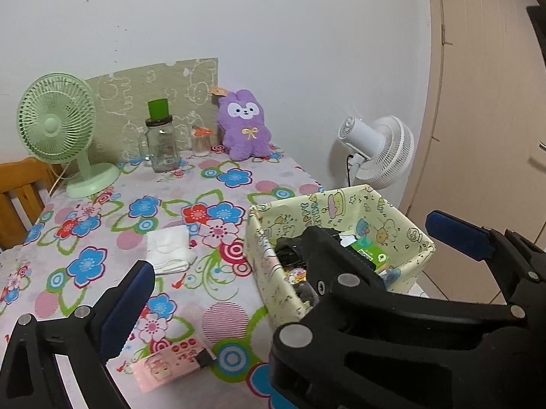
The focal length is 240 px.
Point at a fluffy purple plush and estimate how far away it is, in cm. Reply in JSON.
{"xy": [247, 136], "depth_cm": 61.3}
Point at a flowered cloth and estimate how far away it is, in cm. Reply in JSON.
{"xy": [82, 246], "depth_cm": 35.4}
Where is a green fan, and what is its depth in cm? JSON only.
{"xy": [56, 110], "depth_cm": 34.4}
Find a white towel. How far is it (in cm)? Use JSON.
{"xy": [168, 251], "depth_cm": 32.2}
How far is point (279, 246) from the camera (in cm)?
26.6
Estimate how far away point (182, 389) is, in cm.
17.8
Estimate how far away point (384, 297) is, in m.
0.054
